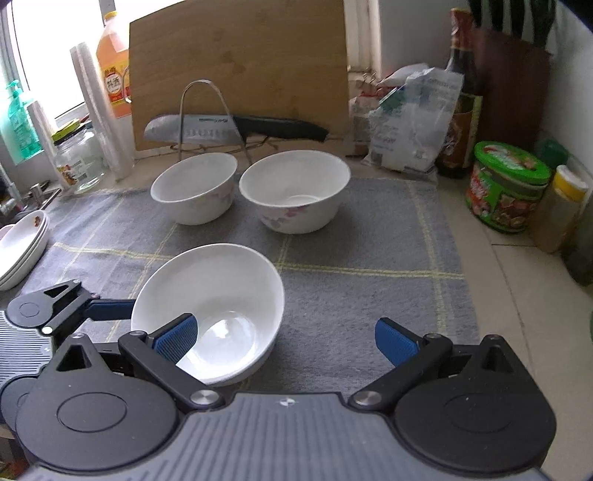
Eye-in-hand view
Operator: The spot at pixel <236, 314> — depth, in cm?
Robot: Approx. 22 cm.
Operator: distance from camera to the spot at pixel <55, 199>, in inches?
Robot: Approx. 19 in.
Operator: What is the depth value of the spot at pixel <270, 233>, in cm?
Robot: Approx. 30 cm.
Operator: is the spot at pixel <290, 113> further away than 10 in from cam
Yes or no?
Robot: Yes.
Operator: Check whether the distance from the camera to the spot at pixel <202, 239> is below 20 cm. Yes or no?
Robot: No.
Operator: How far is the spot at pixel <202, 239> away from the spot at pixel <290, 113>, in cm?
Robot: Approx. 21 cm.
